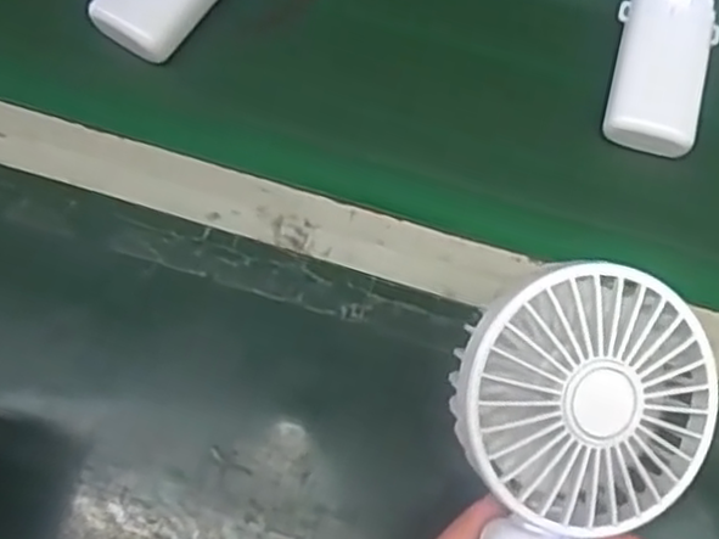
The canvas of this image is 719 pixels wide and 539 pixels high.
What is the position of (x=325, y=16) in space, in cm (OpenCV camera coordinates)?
(-1.7, -13.8, 45.2)

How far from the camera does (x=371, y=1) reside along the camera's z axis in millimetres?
454

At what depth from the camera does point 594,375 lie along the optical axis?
10.82 inches

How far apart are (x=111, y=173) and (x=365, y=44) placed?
0.489 feet

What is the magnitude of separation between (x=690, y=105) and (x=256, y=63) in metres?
0.23

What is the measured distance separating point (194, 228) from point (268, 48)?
11.9cm

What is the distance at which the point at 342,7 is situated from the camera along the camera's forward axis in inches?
17.80

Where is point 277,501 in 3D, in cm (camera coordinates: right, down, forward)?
(-3.0, 9.1, 35.9)

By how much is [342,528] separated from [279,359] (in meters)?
0.07

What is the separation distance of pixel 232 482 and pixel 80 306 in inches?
3.89

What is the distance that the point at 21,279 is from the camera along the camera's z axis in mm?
384

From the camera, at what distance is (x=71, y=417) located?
0.37m

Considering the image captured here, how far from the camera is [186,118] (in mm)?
449

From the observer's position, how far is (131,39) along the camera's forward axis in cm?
41.6

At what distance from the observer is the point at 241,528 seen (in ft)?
1.17

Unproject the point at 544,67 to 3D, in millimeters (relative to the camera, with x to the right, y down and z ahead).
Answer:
(102, -111, 446)

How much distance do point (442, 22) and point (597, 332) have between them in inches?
9.51

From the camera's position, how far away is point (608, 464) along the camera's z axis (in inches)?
10.94
